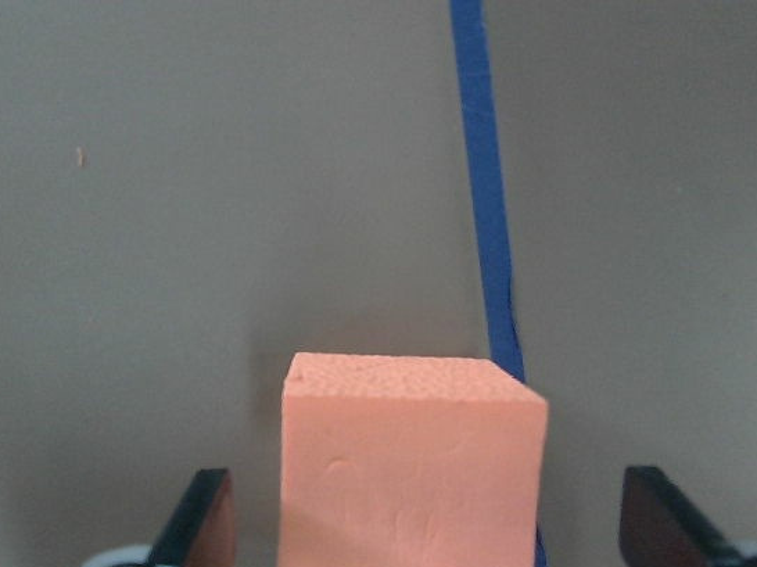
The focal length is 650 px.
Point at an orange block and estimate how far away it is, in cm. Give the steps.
Pixel: (412, 456)
Edges: (282, 507), (534, 519)
Apparent size = √((534 − 282)² + (519 − 507)²) = 252 px
Real size ≈ 5.6 cm
Distance from the camera = focal length × real size ÷ apparent size = 650 × 5.6 ÷ 252 = 14.4 cm
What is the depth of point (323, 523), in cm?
14.0
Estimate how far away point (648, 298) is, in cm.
20.4
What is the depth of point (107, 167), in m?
0.186
